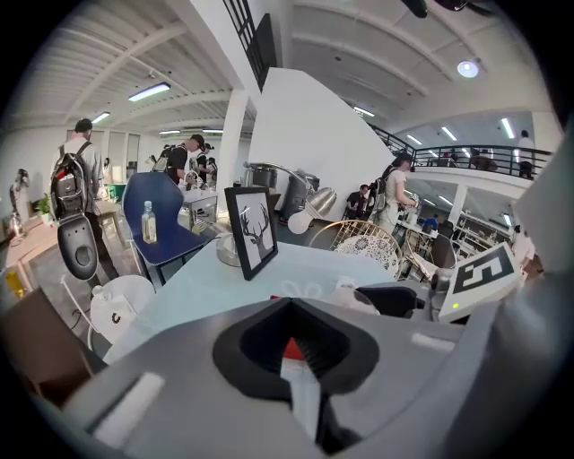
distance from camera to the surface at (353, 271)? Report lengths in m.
0.39 m.
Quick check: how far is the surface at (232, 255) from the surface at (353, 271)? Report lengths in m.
0.36 m.
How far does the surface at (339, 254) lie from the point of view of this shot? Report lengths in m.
0.48 m.
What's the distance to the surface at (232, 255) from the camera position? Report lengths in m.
0.32 m.
